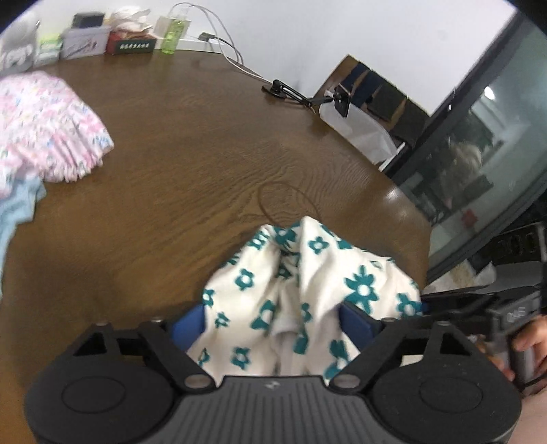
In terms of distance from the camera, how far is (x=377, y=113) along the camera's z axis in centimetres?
79.1

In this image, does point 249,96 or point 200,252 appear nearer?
point 200,252

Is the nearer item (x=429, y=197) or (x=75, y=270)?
(x=75, y=270)

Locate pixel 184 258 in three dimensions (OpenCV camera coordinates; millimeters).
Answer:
(-66, 12, 179)

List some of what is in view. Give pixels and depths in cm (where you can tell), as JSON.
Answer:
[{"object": "wall stand small boxes", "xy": [82, 41]}, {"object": "pink garment", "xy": [48, 126]}, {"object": "clamp stand", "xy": [301, 96], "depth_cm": 53.1}, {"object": "floral garment", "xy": [308, 283], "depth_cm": 14.3}, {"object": "green bottle", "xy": [169, 36], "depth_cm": 40.1}]

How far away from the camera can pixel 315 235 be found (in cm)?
16.0

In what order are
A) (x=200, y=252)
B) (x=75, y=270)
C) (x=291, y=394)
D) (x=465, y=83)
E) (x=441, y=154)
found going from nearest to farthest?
(x=291, y=394)
(x=75, y=270)
(x=200, y=252)
(x=465, y=83)
(x=441, y=154)

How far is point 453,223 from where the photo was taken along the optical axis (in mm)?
1138

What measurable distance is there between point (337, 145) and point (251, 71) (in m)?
0.320

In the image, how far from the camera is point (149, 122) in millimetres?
250

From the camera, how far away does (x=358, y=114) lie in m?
0.715

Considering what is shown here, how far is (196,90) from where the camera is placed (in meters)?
0.349

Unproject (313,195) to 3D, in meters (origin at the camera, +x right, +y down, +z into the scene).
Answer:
(0.049, -0.058, 0.309)

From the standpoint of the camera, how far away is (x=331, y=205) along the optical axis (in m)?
0.316

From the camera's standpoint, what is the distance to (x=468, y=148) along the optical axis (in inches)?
37.58

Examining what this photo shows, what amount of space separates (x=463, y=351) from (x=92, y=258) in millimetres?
206

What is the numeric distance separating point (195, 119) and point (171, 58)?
0.920ft

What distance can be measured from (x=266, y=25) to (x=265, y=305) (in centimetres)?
89.3
